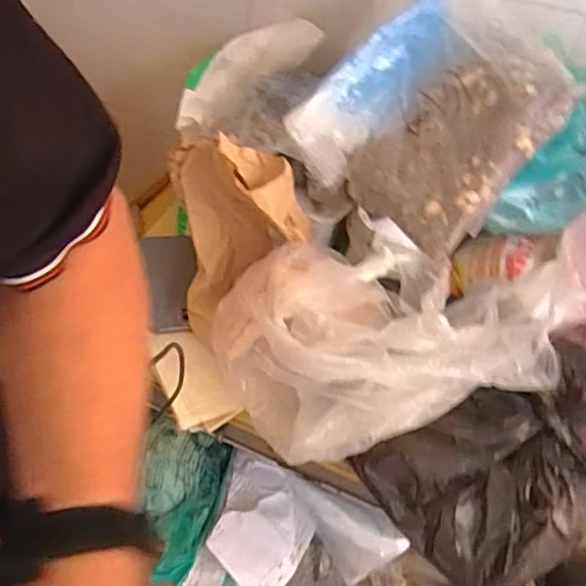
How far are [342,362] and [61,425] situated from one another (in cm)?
34.1

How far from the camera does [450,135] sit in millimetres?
626

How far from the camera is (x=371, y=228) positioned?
76.5 centimetres

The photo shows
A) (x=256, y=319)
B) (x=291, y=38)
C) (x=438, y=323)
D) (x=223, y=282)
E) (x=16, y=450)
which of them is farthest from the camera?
(x=291, y=38)

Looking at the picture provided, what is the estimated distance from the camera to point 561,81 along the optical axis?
24.81 inches

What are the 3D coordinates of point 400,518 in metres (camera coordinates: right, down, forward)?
(0.115, 0.241, 0.643)

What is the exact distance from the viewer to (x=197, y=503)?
86.8 centimetres

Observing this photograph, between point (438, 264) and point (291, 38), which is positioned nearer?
point (438, 264)

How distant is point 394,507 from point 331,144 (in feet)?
1.305

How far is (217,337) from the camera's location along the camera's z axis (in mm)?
711

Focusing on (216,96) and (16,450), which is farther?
(216,96)

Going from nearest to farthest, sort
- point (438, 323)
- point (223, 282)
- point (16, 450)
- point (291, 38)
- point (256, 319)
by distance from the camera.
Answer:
point (16, 450) → point (438, 323) → point (256, 319) → point (223, 282) → point (291, 38)

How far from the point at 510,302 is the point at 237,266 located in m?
0.342

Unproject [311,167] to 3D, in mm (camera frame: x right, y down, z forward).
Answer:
(21, -141, 660)

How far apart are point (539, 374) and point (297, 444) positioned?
0.847 ft

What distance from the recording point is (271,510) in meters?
0.873

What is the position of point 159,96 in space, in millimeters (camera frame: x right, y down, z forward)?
(-230, -339, 1010)

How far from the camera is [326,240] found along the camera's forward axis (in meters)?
0.707

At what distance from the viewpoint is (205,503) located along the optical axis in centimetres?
87.1

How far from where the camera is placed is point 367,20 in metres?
0.764

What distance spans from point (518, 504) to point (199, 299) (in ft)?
1.386

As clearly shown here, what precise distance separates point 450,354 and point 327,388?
13.0cm

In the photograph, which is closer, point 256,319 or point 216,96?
point 256,319
